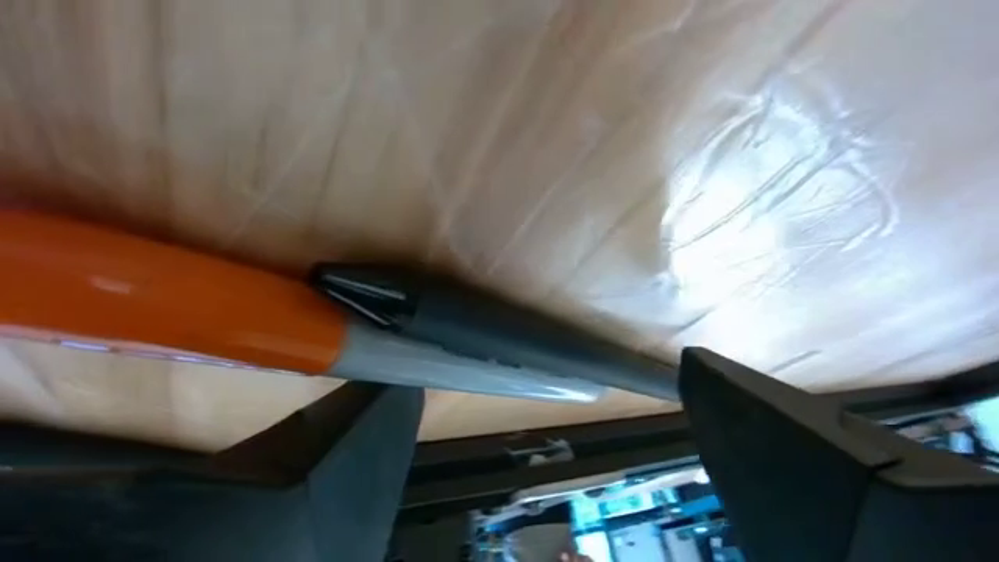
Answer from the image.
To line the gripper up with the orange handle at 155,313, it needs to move 6 cm left.
